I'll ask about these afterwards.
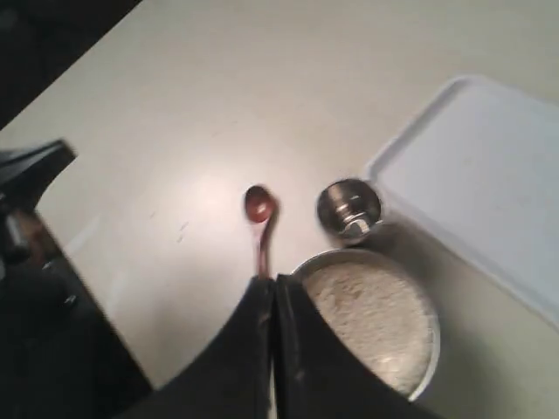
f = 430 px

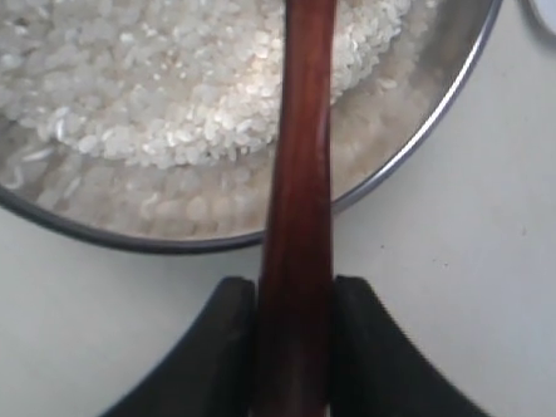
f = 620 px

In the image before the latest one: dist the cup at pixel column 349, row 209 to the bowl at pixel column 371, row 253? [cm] 6 centimeters
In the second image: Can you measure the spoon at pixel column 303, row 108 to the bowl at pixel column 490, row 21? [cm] 8 centimeters
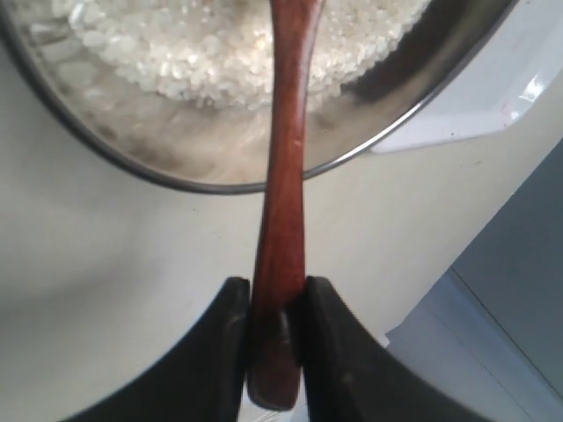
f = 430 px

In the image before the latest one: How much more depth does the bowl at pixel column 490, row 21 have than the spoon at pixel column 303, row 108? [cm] 5 centimeters
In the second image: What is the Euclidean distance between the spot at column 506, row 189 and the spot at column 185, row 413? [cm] 23 centimeters
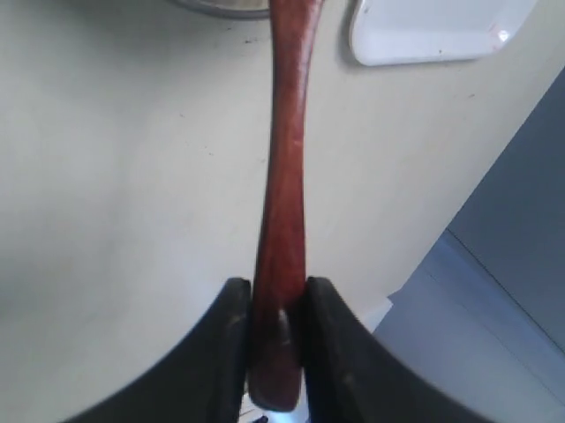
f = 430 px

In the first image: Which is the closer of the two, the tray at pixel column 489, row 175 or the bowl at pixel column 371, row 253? The bowl
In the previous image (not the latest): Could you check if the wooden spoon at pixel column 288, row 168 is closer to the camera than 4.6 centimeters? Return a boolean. False
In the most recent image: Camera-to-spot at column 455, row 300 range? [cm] 104 centimeters
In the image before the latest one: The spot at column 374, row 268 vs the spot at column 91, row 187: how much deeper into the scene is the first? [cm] 30 centimeters
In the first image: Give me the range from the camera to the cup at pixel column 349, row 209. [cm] 42 centimeters
